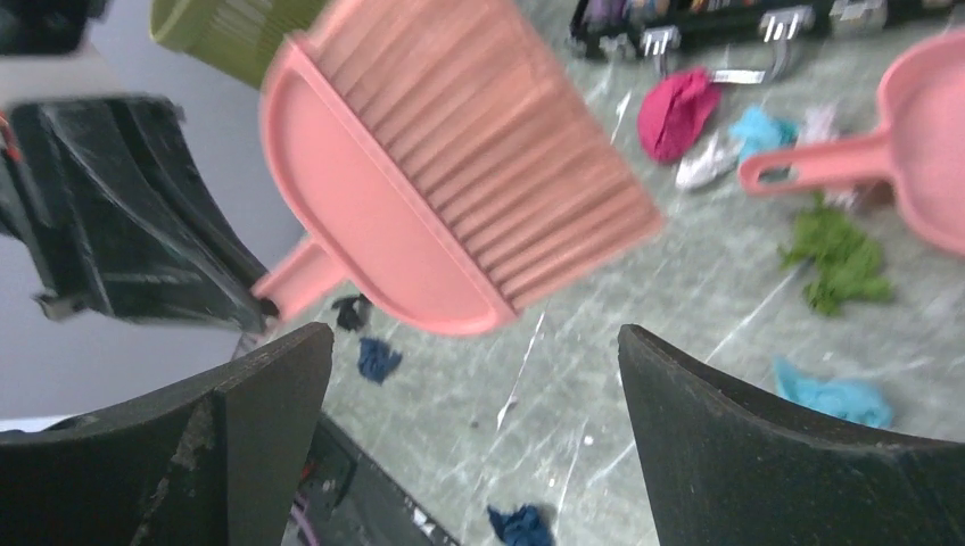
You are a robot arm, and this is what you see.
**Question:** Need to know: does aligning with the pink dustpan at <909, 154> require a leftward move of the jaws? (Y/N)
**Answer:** N.

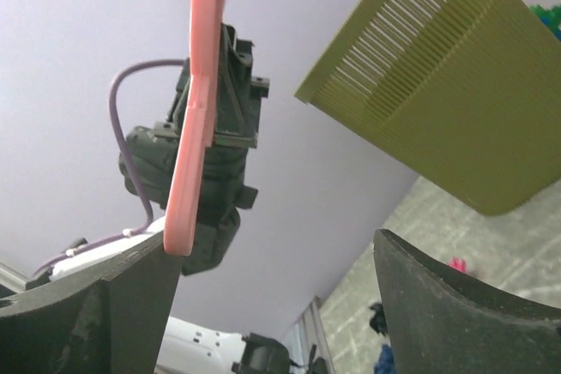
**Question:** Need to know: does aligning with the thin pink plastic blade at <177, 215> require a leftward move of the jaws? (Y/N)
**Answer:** Y.

